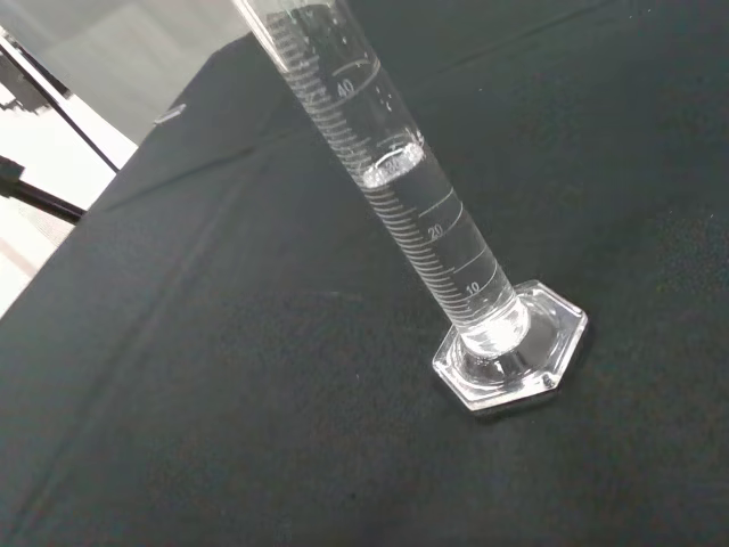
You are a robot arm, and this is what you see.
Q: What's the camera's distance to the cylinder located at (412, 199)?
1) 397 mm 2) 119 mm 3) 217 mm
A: 3)
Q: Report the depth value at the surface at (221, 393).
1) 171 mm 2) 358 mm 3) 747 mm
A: 2)
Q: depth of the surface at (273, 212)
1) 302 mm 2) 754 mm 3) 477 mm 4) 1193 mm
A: 3)
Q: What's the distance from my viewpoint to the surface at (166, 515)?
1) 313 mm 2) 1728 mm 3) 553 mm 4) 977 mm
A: 1)
